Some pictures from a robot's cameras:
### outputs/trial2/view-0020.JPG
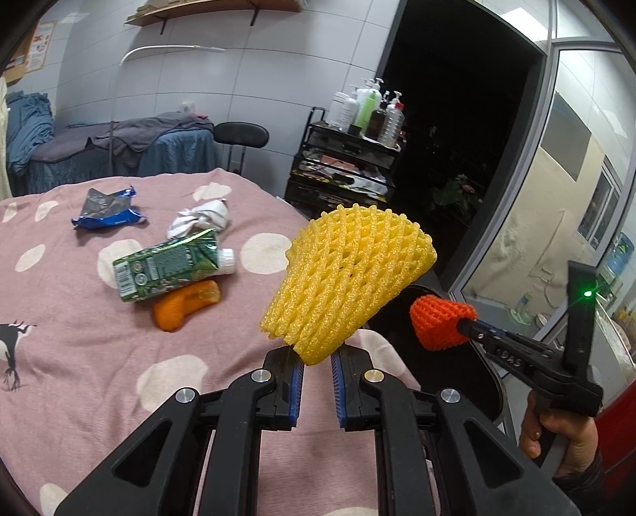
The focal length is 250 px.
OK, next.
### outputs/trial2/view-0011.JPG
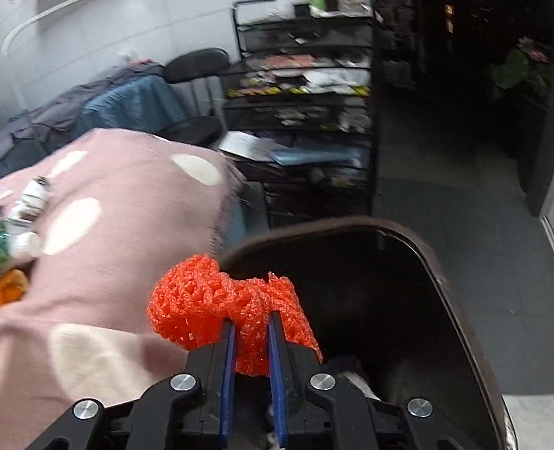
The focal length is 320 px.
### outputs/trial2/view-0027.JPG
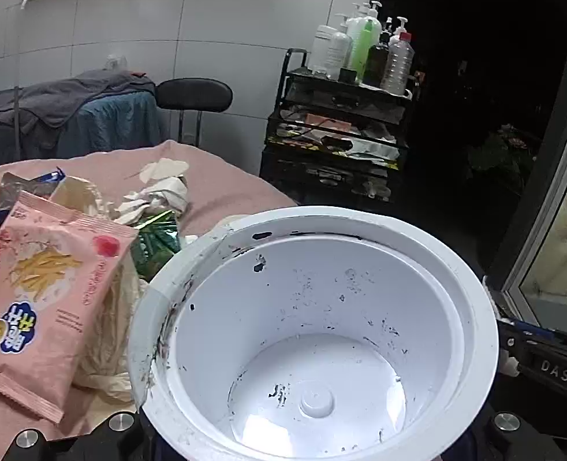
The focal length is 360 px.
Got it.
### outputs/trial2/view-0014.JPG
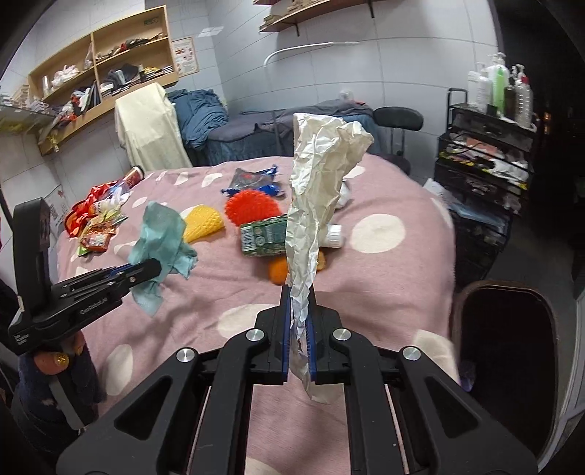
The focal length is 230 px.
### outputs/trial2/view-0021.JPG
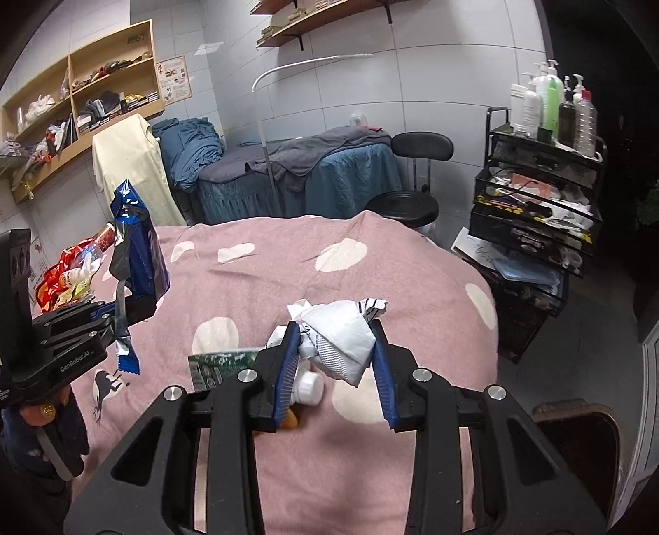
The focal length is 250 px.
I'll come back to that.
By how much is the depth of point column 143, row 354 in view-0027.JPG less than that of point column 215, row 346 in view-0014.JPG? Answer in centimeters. 10.0 centimeters.
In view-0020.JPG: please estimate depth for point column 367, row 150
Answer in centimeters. Approx. 80.4 centimeters.
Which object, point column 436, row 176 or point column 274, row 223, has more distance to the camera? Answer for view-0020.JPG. Point column 436, row 176.
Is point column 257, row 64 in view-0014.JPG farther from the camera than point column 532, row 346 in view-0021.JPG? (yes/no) Yes.
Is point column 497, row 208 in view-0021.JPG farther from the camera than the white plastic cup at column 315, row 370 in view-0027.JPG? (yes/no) Yes.
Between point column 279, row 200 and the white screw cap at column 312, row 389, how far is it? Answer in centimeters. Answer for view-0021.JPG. Approx. 88.5 centimeters.
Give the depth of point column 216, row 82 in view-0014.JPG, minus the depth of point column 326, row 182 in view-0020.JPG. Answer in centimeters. 166.6 centimeters.
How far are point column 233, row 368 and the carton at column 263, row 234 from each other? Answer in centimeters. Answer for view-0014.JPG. Approx. 23.5 centimeters.
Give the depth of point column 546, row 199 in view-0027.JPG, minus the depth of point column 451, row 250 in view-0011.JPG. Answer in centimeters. 18.8 centimeters.
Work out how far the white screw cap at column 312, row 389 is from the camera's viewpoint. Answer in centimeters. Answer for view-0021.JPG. Approx. 18.1 centimeters.
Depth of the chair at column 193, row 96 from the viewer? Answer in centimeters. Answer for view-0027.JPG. Approx. 126.4 centimeters.
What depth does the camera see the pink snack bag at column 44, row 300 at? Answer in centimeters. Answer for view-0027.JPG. Approx. 17.6 centimeters.
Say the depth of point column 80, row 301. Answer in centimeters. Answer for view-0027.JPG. Approx. 17.8 centimeters.
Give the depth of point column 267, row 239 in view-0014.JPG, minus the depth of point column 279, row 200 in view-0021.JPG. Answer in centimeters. -67.6 centimeters.
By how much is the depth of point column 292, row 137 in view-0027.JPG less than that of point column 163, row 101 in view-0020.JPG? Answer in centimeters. 31.5 centimeters.
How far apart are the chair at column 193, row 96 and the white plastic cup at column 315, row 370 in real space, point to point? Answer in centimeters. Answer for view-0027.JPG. Approx. 133.1 centimeters.
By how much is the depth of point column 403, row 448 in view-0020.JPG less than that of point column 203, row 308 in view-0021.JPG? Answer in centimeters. 26.2 centimeters.
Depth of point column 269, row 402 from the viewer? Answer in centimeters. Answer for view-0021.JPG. Approx. 6.9 centimeters.
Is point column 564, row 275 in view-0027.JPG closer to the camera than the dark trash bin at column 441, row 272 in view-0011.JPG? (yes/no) No.
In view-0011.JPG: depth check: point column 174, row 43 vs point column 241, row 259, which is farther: Point column 174, row 43.
